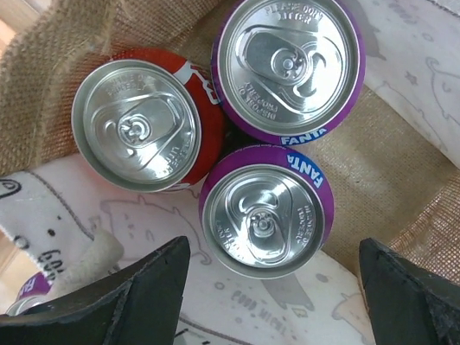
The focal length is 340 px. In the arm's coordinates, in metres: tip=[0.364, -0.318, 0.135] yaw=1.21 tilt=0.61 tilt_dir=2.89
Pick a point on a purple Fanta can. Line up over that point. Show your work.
Purple Fanta can: pixel (266, 198)
Going straight down, the gripper lands at: (275, 245)
Gap right in the image ≈ -0.003 m
Gap up in the image ≈ 0.022 m
Image right, in the arm's axes = (cos(yaw), sin(yaw)) = (cos(1.21), sin(1.21)) = (0.353, 0.936)
Image up, in the arm's axes = (-sin(yaw), cos(yaw)) = (-0.936, 0.353)
Move = gap right * image right + gap up * image up = -0.003 * (0.353, 0.936) + 0.022 * (-0.936, 0.353) = (-0.022, 0.005) m
New position = tip + move = (0.364, -0.318) + (-0.022, 0.005) = (0.342, -0.313) m
Distance to move = sqrt((-0.022)^2 + 0.005^2) = 0.023 m
Lined up already (within 0.02 m)? 0.023 >= 0.02, so no
